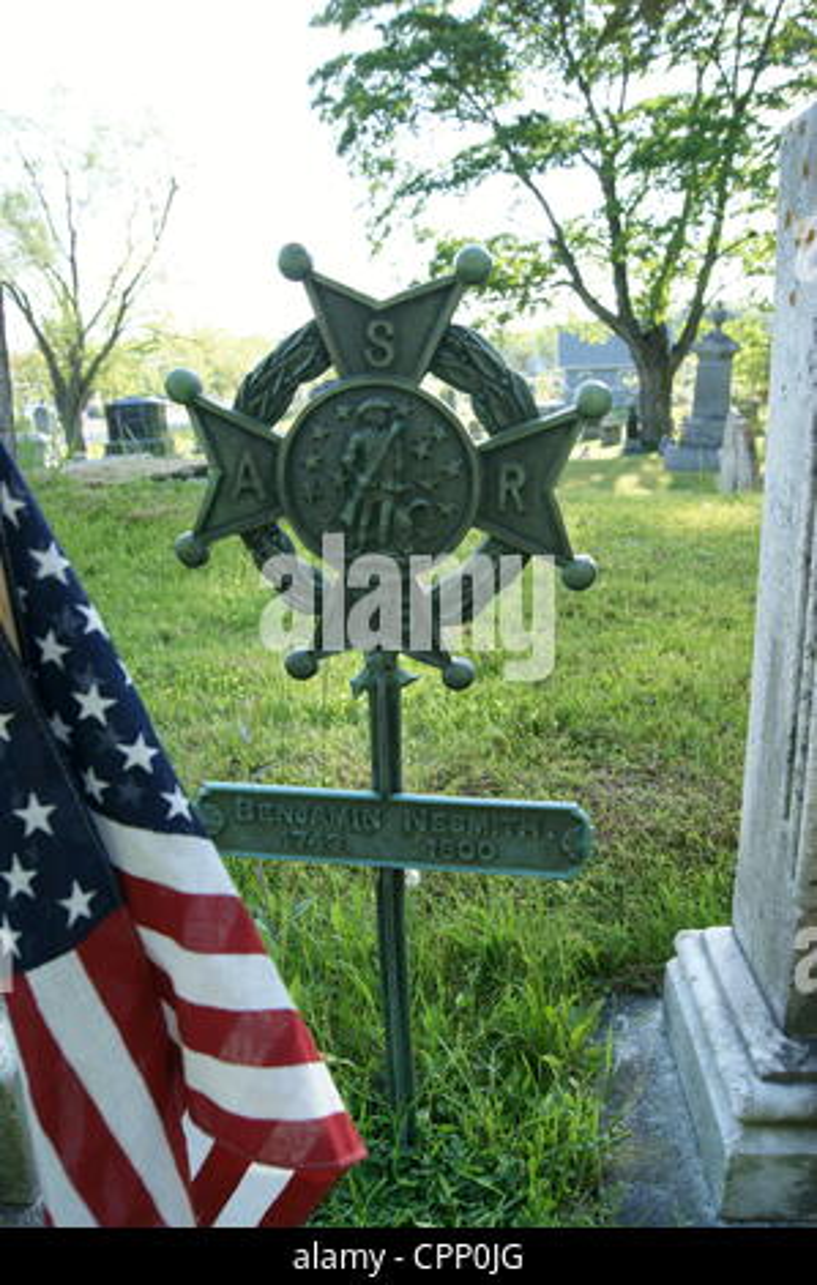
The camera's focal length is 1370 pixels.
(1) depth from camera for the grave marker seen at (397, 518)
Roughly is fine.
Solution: around 89 cm
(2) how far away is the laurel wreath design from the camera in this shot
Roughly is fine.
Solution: around 88 cm
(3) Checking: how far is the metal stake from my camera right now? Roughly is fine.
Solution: around 96 cm
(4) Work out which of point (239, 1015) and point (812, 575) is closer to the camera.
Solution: point (239, 1015)
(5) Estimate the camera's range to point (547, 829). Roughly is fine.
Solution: around 91 cm
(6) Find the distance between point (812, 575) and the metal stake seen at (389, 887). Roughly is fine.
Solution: around 35 cm
